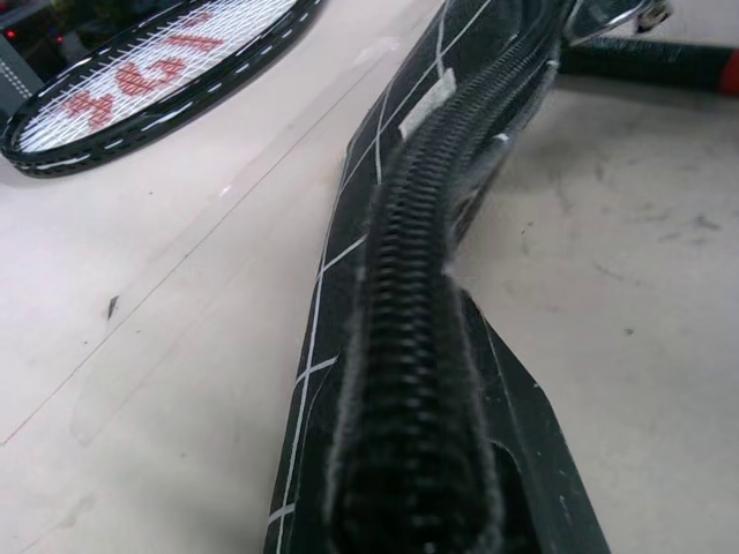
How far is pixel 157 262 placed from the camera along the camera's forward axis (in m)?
0.228

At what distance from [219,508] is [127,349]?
92 mm

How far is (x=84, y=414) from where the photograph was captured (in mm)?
174

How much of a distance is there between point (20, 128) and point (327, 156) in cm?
31.5

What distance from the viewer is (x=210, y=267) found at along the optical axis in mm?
211

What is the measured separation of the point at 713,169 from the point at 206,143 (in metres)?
0.278

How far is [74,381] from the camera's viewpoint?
189mm

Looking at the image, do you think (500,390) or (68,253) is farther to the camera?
(68,253)

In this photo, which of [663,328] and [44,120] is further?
[44,120]

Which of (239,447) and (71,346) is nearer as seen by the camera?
(239,447)

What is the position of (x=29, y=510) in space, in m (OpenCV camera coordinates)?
(-0.115, 0.079, 0.152)

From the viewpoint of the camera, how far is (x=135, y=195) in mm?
286

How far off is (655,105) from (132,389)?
24.2 centimetres

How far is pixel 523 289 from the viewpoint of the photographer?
0.490 feet

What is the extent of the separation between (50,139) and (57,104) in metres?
0.076

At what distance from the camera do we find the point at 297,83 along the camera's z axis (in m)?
0.321

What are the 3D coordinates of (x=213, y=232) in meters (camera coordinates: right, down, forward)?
(-0.079, -0.023, 0.230)

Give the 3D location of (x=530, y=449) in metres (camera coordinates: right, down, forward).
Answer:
(0.022, 0.023, 0.061)

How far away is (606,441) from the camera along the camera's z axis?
11.1cm

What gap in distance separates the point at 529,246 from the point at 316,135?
0.151m

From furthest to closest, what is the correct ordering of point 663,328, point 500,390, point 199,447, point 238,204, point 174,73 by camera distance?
point 174,73, point 238,204, point 199,447, point 663,328, point 500,390

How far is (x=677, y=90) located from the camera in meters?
0.191

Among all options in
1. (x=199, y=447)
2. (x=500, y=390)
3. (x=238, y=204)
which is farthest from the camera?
(x=238, y=204)
